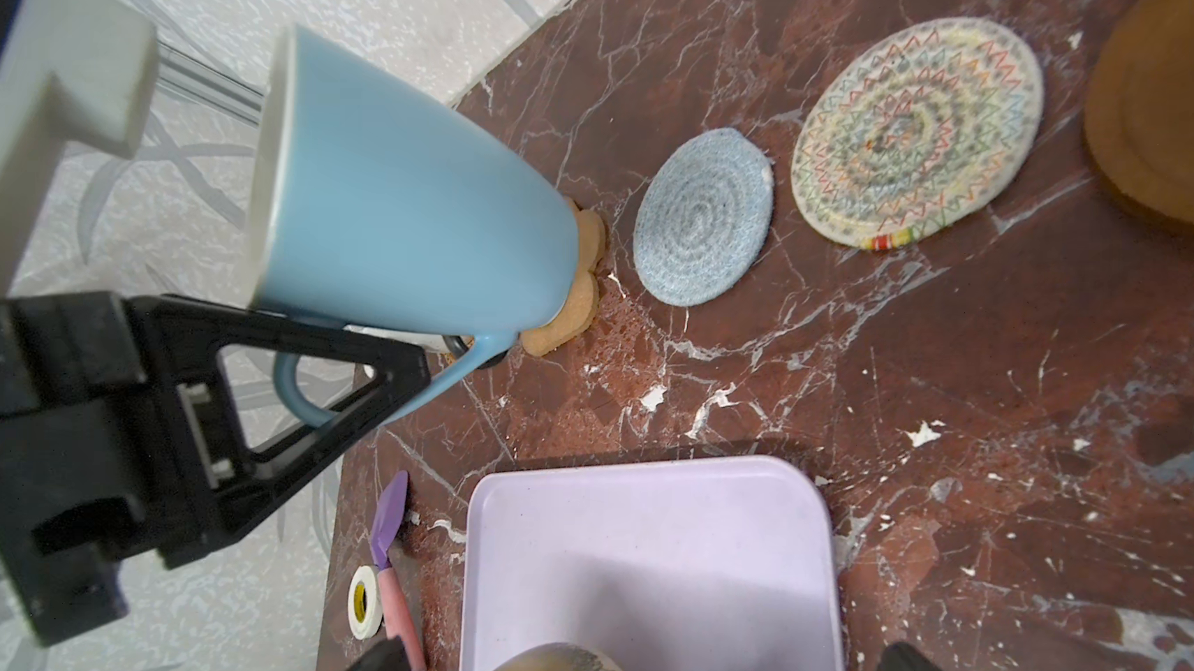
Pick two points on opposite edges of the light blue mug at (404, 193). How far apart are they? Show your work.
True size ≈ 8.4 cm
Edge pixels: (304, 320), (464, 118)
Size in the image = √((464 − 304)² + (320 − 118)²) = 258 px
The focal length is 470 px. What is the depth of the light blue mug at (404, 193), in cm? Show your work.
Distance from the camera = focal length × true size / size in the image = 470 × 8.4 / 258 = 15.3 cm
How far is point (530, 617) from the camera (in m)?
0.360
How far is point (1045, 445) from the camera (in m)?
0.186
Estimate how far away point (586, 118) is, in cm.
40.8
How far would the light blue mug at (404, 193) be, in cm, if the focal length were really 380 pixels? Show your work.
Distance from the camera = focal length × true size / size in the image = 380 × 8.4 / 258 = 12.4 cm
